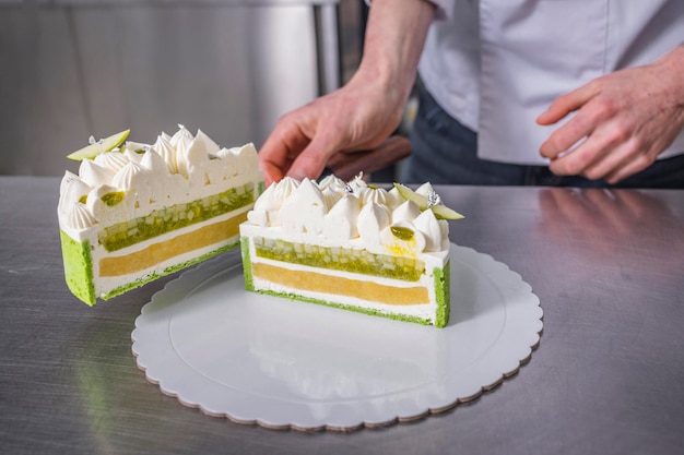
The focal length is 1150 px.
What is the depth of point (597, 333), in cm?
86.2
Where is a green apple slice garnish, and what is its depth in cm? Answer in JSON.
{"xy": [426, 204], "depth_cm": 89.1}
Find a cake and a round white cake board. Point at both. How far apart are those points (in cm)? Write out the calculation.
Cake: at (352, 248), depth ≈ 89.0 cm
Round white cake board: at (331, 349), depth ≈ 84.8 cm
Difference across the image ≈ 7.6 cm
Depth difference = 89.0 − 84.8 = 4.2 cm
Straight-line distance = √(difference across the image² + depth difference²) = √(7.6² + 4.2²) = 8.7 cm
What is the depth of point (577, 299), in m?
0.91
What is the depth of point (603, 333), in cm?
86.1
